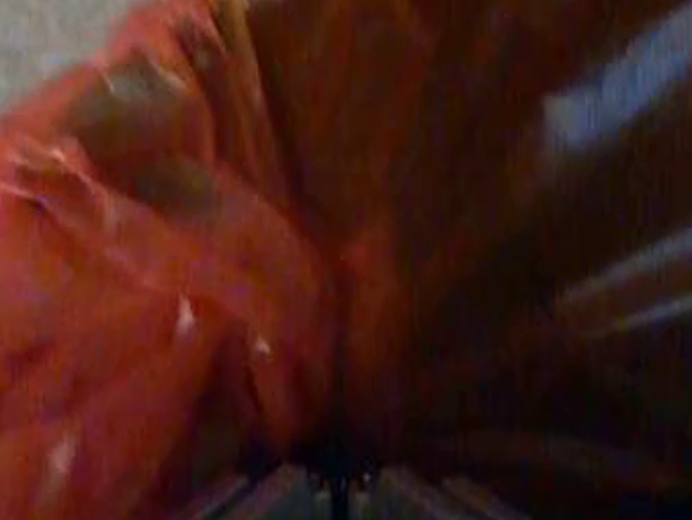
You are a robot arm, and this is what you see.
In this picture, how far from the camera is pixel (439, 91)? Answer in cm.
15.2 cm
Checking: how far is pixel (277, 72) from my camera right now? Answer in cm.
14.2 cm
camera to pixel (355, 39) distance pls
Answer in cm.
14.3 cm
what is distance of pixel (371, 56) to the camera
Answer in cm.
14.5 cm
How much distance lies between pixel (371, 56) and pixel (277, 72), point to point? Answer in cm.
2.1 cm
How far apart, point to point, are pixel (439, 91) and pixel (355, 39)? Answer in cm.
2.2 cm
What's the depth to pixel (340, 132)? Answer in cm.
15.5 cm
